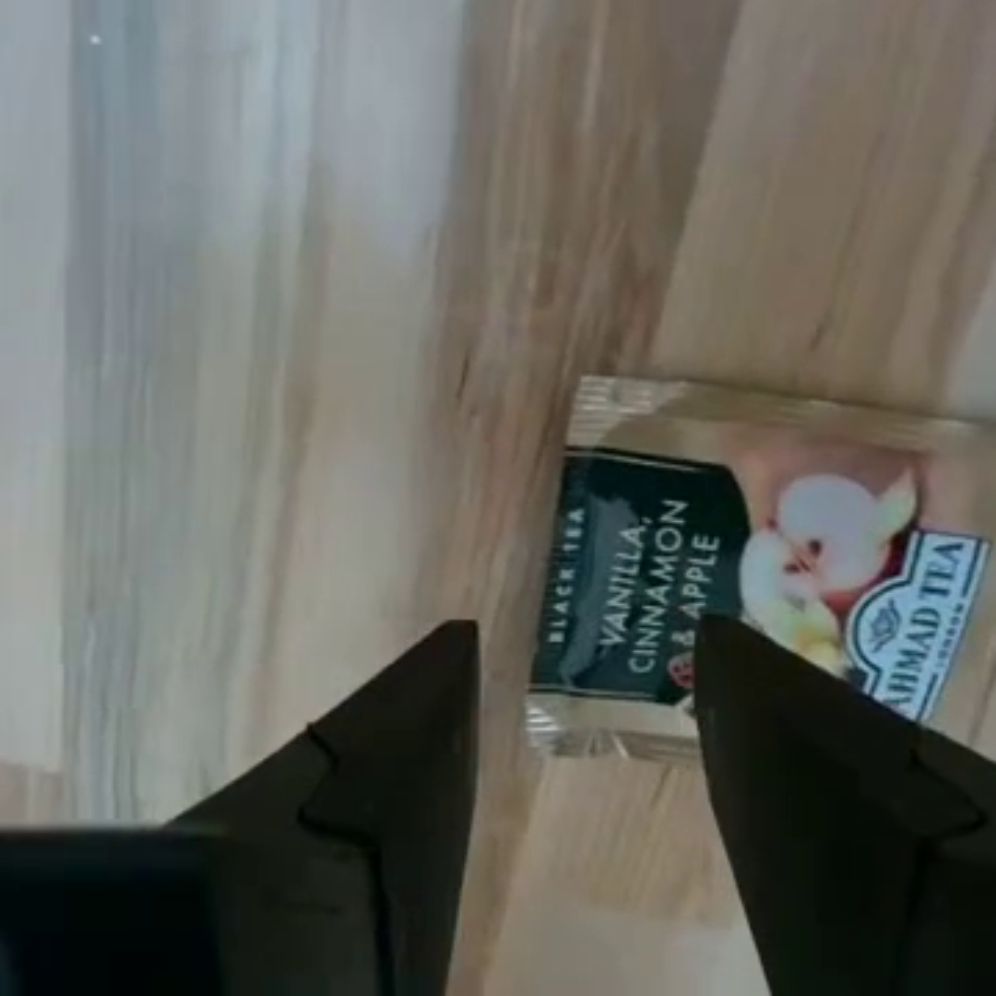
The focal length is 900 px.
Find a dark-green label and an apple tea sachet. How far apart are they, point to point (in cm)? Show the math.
Dark-green label: pixel (651, 515), depth ≈ 13.8 cm
Apple tea sachet: pixel (828, 521), depth ≈ 13.7 cm
Gap across the image ≈ 2.7 cm
Depth gap = 13.8 - 13.7 = 0.1 cm
Distance = sqrt(gap across the image^2 + depth gap^2) = sqrt(2.7^2 + 0.1^2) = 2.7 cm
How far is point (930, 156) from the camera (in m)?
0.120
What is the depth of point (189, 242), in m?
0.129
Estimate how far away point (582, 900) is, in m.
0.172
